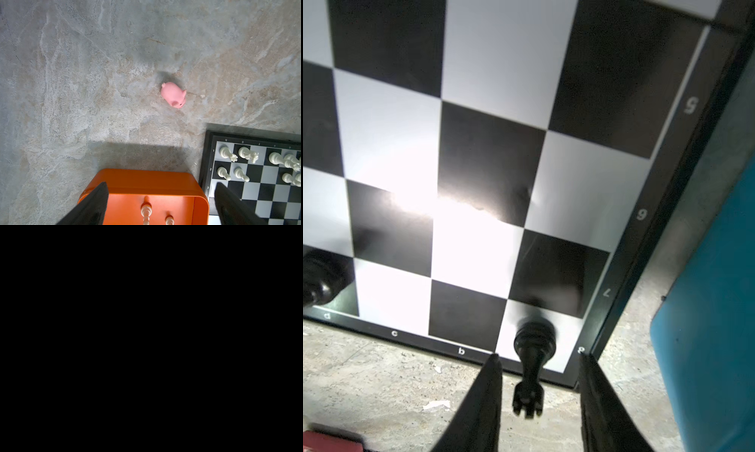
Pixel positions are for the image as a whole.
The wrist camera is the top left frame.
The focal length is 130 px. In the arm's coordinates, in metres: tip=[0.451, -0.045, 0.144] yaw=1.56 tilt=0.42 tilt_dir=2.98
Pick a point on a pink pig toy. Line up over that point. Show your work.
Pink pig toy: at (173, 94)
Where the gripper would land: (154, 142)
Gap right in the image ≈ 0.029 m
Gap up in the image ≈ 0.077 m
Image right, in the arm's axes = (cos(yaw), sin(yaw)) = (cos(1.56), sin(1.56)) = (0.011, 1.000)
Image up, in the arm's axes = (-sin(yaw), cos(yaw)) = (-1.000, 0.011)
Move = gap right * image right + gap up * image up = 0.029 * (0.011, 1.000) + 0.077 * (-1.000, 0.011) = (-0.077, 0.030) m
Target = tip + move = (0.451, -0.045) + (-0.077, 0.030) = (0.374, -0.015) m
Distance to move = sqrt((-0.077)^2 + 0.030^2) = 0.083 m
Lined up before moving (within 0.02 m)? 0.083 >= 0.02, so no
